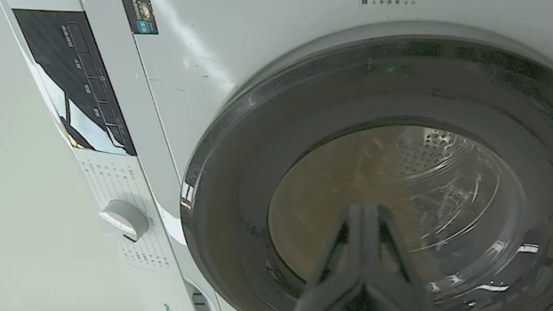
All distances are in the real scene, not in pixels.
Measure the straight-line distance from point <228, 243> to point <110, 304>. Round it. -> Roughly 113 cm
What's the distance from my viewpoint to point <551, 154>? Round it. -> Roughly 39 cm
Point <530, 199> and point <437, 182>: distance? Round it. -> Roughly 12 cm
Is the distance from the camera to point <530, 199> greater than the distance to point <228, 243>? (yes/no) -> No
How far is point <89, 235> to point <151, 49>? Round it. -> Roughly 101 cm
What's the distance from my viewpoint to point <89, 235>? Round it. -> Roughly 131 cm
